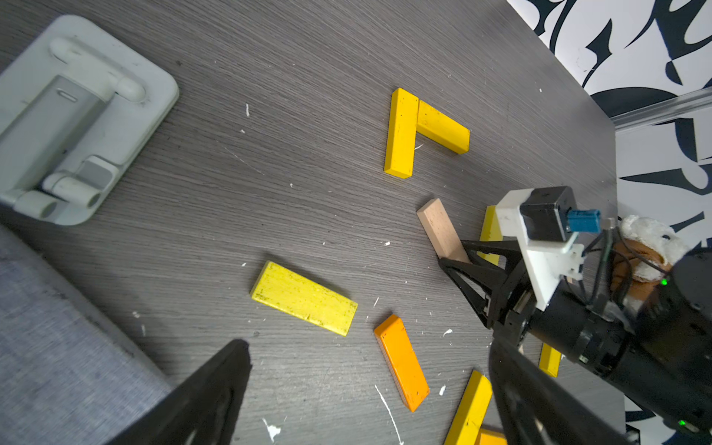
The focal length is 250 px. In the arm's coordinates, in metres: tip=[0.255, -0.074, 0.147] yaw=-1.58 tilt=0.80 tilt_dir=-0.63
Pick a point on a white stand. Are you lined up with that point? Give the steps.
White stand: pixel (76, 115)
Going straight down, the gripper lands at: (286, 303)
Error right in the image ≈ -0.125 m
Error up in the image ≈ 0.108 m
Image right, in the arm's axes = (cos(yaw), sin(yaw)) = (cos(-1.58), sin(-1.58)) = (-0.009, -1.000)
Image up, in the arm's axes = (-sin(yaw), cos(yaw)) = (1.000, -0.009)
Move = error right · image right + error up · image up = -0.125 · (-0.009, -1.000) + 0.108 · (1.000, -0.009) = (0.109, 0.124) m
Goal = tip + move = (0.255, -0.074) + (0.109, 0.124) = (0.364, 0.050) m
Distance to move = √(0.109² + 0.124²) = 0.165 m
Lined up (within 0.02 m)? 0.165 ≥ 0.02, so no
